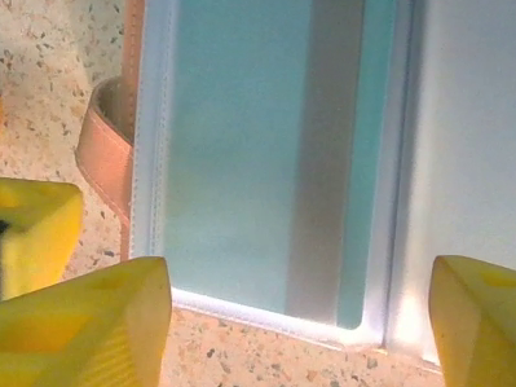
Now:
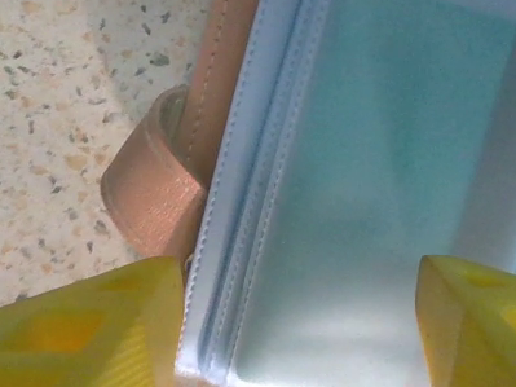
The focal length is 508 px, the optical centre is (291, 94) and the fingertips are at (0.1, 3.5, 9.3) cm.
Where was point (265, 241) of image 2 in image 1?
[166, 168]
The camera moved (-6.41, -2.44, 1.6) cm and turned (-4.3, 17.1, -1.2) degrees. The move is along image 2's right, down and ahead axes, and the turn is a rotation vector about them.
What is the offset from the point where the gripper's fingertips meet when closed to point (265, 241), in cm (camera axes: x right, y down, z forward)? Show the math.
Match in image 1: (166, 168)
Lens distortion: small
Corrected for the turn = (166, 168) rotated by (4.3, -17.1, 1.2) degrees = (-13, 132)
Shift in x = -13 - 265 = -278 px
Pixels from centre = -13 - 291 = -304 px
Depth = (focal length * move right - pixels from centre * move ahead) / shift = (508 * (-6.41) - (-304) * 1.6) / (-278) = (-3256.28 - (-486.4)) / (-278) = -2769.88 / (-278) = 10.0 cm
Right of the camera = (x - centre x) * depth / focal length = (265 - 291) * 10.0 / 508 = -0.5 cm
Down from the camera = (y - centre y) * depth / focal length = (241 - 94) * 10.0 / 508 = 2.9 cm
From the fingertips = (right, down, depth) - fingertips = (-0.5, 2.9, 10.0) - (0.1, 3.5, 9.3) = (-0.6, -0.6, 0.7) cm
Between the fingers? maybe
